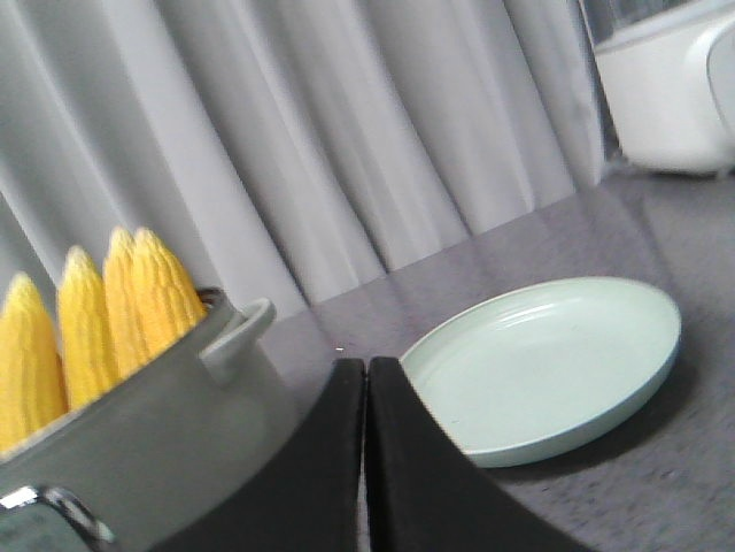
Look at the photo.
Say whether the arm needs to shift left or right to align with the green plate.
Right.
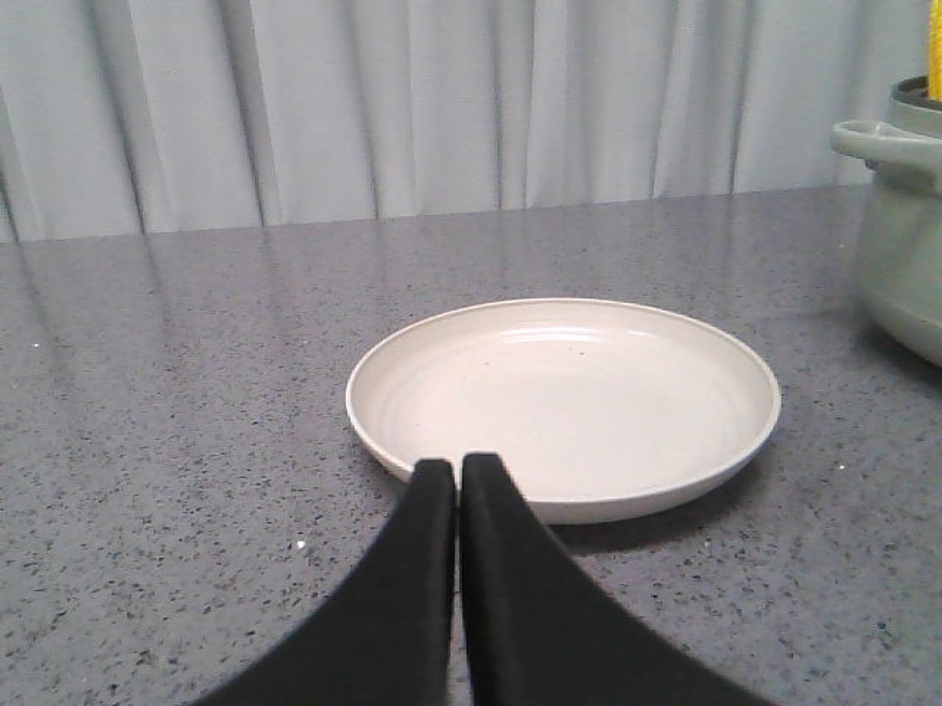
Say whether the arm needs to shift left or right to align with the pot.
Right.
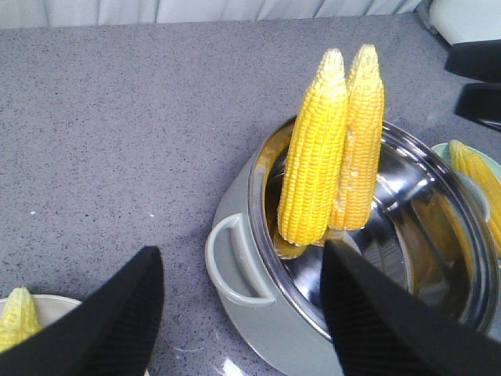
Say whether the arm needs to shift left or right to align with the pot.
Right.
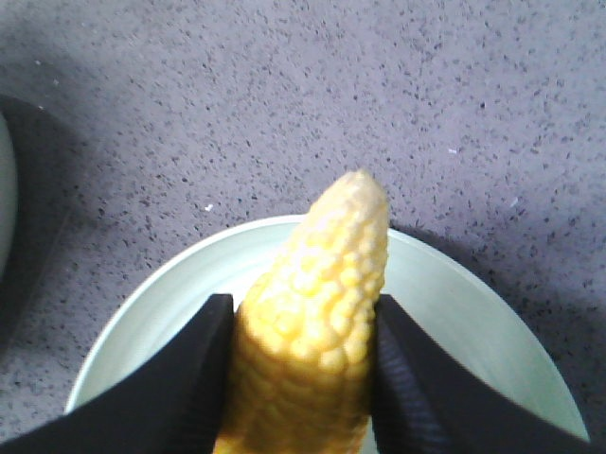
Say whether the arm needs to shift left or right to align with the green plate at 449,302.
Right.
